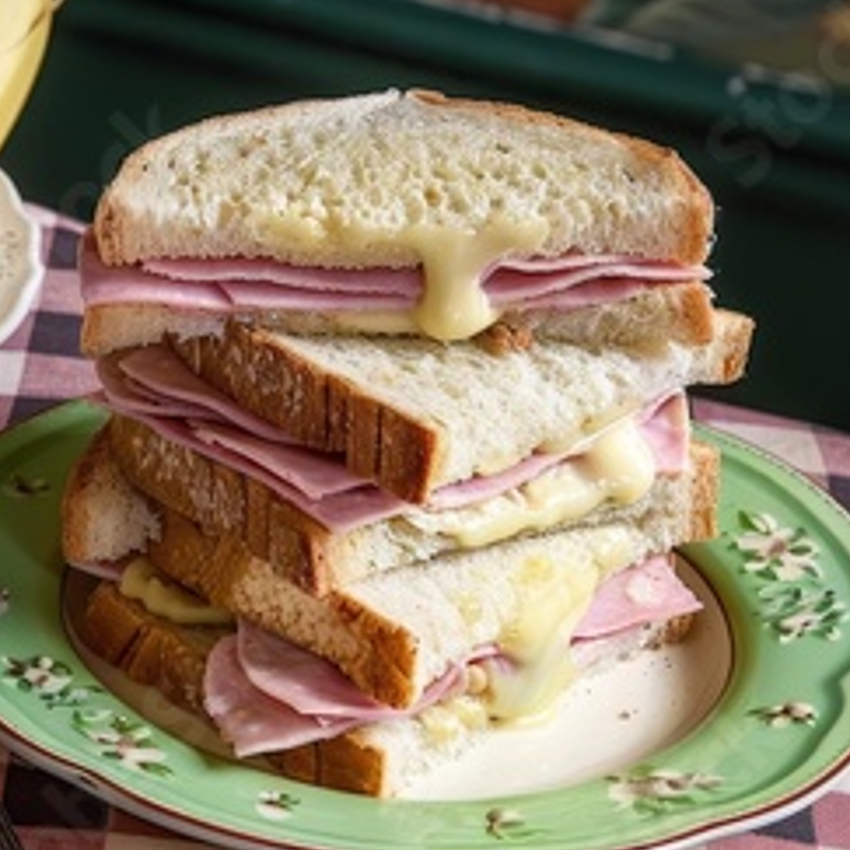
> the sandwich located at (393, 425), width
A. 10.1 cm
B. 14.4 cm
B. 14.4 cm
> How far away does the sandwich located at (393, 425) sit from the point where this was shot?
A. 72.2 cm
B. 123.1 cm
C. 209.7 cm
A. 72.2 cm
